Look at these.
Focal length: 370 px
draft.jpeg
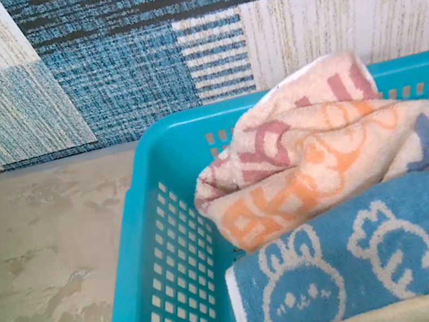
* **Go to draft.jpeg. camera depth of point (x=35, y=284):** 382 mm
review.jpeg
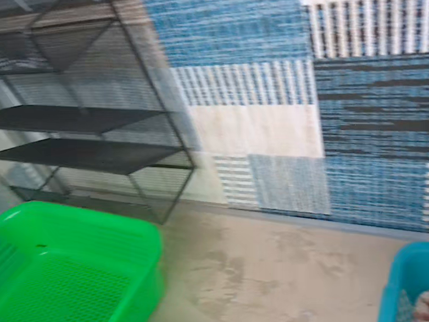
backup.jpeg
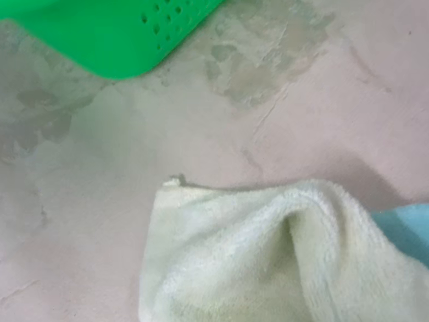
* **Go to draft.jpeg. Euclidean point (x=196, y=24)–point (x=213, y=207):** 203 mm
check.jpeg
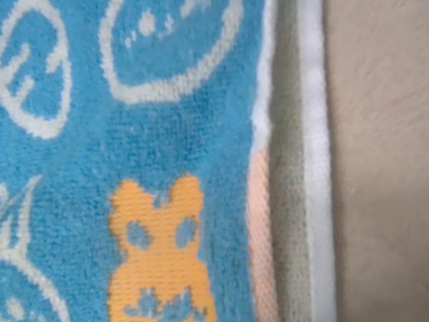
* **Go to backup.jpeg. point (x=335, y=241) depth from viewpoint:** 132 mm
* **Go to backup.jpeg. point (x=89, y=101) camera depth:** 240 mm
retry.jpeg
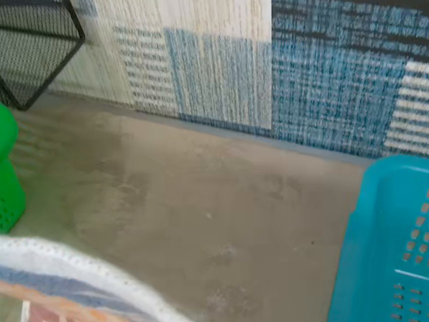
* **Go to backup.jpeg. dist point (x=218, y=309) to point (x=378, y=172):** 99 mm
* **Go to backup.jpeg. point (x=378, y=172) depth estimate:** 175 mm
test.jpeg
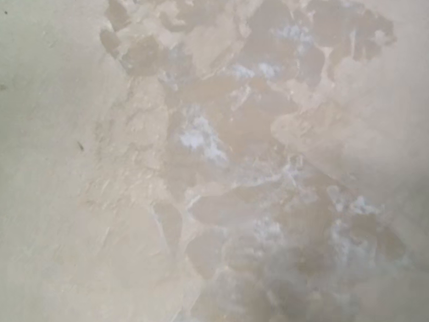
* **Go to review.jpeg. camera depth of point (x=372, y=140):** 482 mm
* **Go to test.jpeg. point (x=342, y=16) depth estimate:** 156 mm
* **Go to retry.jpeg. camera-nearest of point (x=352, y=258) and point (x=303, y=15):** point (x=352, y=258)
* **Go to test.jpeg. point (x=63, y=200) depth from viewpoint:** 164 mm
